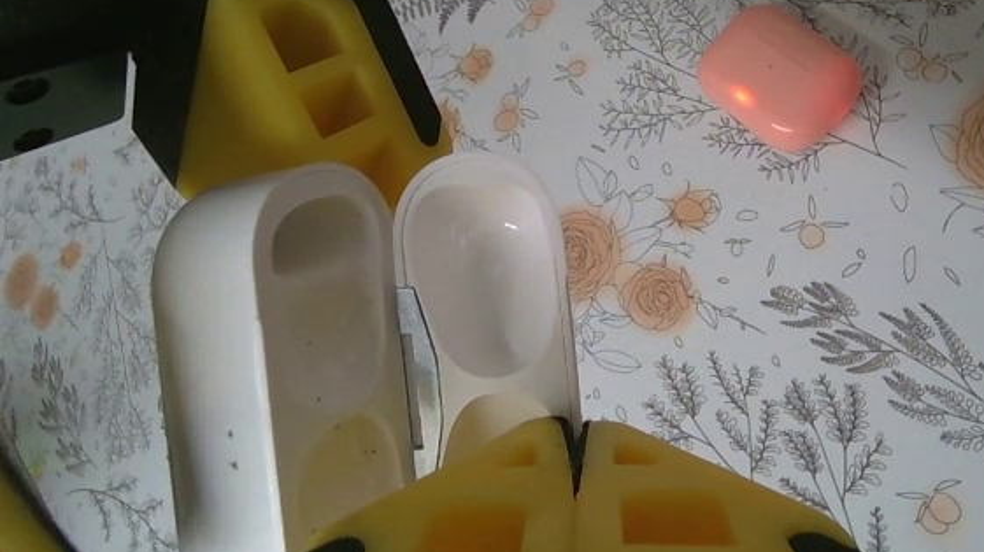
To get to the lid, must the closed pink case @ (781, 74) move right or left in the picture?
Left
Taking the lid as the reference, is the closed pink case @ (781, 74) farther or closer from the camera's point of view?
Farther
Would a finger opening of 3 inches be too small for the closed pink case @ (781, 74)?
No
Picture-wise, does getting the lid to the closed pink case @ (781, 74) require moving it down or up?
Up
